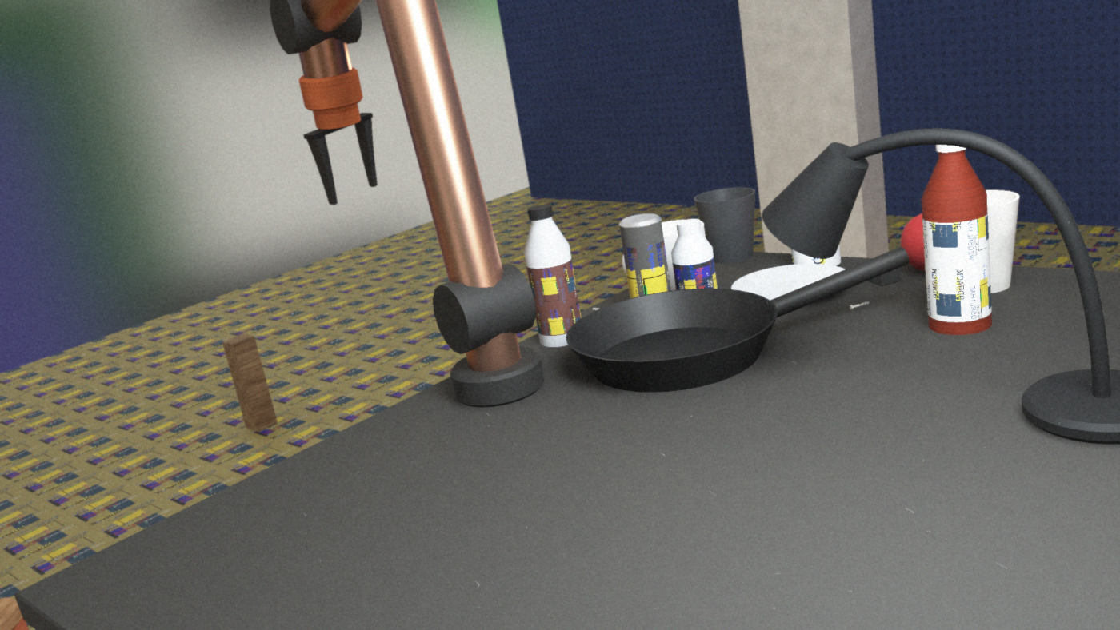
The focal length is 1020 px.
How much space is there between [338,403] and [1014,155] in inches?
122.87

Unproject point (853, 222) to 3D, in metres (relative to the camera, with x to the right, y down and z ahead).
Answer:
(1.095, -0.345, 3.804)

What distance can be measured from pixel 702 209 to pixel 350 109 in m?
0.525

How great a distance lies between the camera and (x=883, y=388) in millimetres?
997

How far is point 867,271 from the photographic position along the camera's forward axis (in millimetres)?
1167

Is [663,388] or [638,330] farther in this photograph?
[638,330]

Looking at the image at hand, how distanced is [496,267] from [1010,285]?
614 mm

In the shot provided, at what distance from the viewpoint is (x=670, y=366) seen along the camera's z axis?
1.050m

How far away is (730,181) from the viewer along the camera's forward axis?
18.311ft

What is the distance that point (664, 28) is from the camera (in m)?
5.574

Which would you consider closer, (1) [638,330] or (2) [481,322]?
(2) [481,322]

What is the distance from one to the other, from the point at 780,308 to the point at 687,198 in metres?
4.761

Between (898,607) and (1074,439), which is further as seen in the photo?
(1074,439)

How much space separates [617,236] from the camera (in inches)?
213.89

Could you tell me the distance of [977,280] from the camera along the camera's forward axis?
1077mm

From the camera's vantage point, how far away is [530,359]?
1.142m

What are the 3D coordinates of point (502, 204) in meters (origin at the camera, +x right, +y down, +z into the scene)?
(-0.383, -0.743, 6.828)
